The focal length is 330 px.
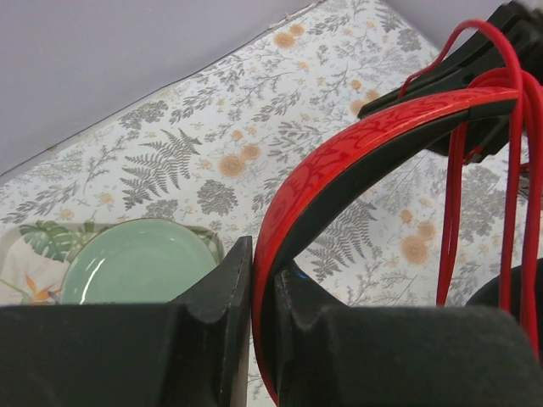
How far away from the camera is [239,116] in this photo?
566 mm

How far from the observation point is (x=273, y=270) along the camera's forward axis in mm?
103

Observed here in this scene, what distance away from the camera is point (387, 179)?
0.556 m

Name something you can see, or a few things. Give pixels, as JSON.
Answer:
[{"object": "thin red cable", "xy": [512, 179]}]

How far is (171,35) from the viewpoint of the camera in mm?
519

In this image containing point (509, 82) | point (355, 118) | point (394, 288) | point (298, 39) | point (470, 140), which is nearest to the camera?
point (509, 82)

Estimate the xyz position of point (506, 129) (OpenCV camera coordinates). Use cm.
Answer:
(17.5, -5.6, 23.8)

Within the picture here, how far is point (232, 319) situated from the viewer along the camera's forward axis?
7.3 centimetres

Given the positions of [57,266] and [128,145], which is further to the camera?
[128,145]

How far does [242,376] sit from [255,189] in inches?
16.94

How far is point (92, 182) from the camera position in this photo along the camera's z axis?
0.496m

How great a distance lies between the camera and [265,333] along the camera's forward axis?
107mm

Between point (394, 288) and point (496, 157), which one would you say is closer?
point (394, 288)

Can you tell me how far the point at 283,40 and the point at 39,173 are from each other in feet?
1.593

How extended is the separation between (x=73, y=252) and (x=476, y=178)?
2.150 ft

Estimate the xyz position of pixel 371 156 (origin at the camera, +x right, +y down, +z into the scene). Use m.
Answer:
(0.031, -0.014, 0.096)

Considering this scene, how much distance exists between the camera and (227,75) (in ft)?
1.954

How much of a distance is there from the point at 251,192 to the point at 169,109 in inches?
7.94
